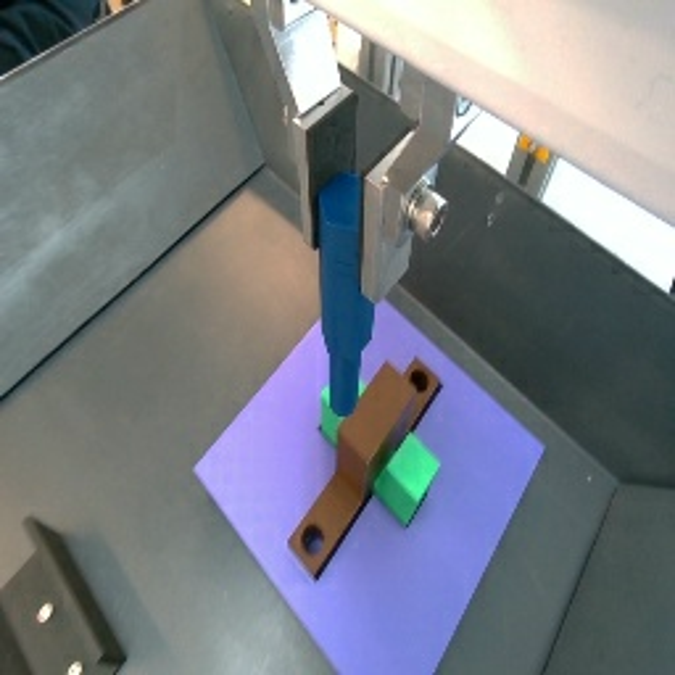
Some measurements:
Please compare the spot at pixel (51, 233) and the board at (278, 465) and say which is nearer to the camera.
The board at (278, 465)
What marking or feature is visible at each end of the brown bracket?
There is a round hole at each end of the brown bracket.
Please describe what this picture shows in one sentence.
A metal gripper holds a blue tool above a purple board, on which a brown bracket straddles a green piece, inside a dark grey bin.
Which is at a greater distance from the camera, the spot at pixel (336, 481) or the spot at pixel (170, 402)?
The spot at pixel (170, 402)
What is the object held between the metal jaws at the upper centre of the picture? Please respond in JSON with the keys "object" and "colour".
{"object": "elongated tool or peg with a narrower lower end", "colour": "blue"}
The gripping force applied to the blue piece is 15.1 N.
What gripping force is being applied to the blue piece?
15.1 N
